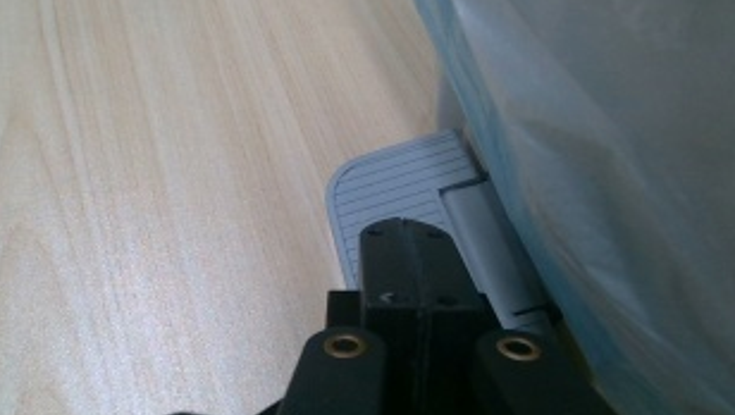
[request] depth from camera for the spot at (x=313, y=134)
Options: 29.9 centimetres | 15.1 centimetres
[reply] 15.1 centimetres
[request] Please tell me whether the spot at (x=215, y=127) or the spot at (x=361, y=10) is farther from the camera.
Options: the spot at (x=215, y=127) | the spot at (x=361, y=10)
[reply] the spot at (x=361, y=10)
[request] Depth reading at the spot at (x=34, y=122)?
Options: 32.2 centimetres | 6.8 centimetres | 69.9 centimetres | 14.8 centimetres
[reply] 14.8 centimetres
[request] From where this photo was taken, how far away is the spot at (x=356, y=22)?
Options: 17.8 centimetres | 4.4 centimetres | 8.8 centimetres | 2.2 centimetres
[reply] 17.8 centimetres
